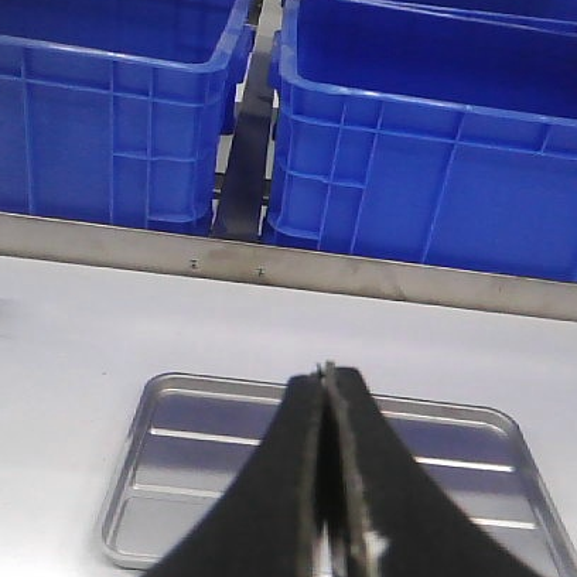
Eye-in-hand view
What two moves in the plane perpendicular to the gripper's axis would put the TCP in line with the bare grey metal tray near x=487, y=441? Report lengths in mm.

104 mm right, 205 mm down

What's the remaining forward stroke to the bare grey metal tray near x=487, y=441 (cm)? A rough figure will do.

~27 cm

